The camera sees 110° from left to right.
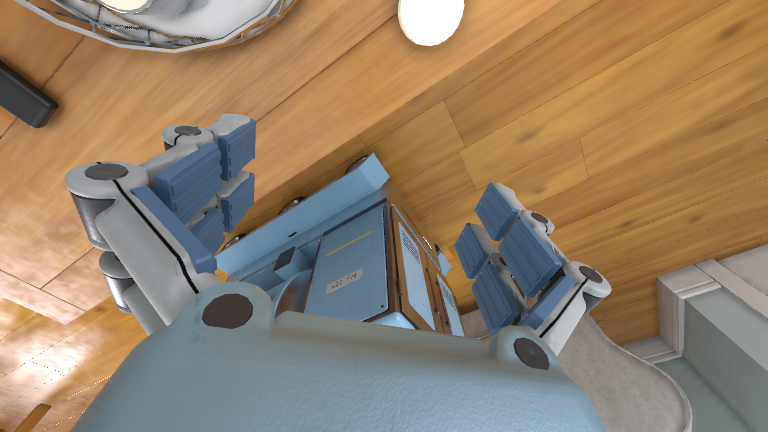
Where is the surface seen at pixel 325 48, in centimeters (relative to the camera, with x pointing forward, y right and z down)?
(30.8, -6.7, -19.1)

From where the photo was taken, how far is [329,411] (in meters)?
0.038

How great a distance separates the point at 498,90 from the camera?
783mm

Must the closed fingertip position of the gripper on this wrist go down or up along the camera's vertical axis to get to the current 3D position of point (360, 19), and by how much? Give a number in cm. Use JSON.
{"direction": "up", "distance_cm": 20.0}

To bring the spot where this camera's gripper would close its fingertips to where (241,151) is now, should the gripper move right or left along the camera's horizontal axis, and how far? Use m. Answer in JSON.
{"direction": "left", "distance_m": 0.053}

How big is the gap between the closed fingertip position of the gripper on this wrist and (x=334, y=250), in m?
0.508

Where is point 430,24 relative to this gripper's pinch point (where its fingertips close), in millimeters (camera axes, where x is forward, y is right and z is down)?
(128, 55, -183)

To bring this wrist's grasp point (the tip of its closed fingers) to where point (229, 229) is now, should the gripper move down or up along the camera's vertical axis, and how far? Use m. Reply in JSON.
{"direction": "down", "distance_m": 0.019}

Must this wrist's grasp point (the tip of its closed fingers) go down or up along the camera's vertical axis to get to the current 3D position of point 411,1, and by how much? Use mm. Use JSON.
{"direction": "up", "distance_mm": 198}

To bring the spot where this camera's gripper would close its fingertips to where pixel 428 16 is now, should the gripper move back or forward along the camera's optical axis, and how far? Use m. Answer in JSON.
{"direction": "forward", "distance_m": 0.125}

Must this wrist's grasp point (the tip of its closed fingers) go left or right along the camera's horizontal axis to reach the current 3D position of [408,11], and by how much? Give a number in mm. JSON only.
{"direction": "right", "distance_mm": 32}

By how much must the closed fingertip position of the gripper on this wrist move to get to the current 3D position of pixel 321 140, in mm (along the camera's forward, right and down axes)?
(220, -78, -90)

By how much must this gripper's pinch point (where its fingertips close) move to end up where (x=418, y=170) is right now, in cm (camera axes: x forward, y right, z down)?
(77.2, 12.5, -14.2)

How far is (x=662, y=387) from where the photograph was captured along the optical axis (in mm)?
730

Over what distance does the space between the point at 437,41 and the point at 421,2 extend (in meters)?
0.038

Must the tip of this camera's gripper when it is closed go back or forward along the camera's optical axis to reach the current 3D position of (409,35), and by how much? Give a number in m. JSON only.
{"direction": "forward", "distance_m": 0.134}

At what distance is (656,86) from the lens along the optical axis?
30.97 inches

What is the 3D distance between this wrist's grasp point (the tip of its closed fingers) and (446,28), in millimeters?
234

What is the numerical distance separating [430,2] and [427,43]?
0.034 metres

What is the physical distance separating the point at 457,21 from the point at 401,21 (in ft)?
0.187
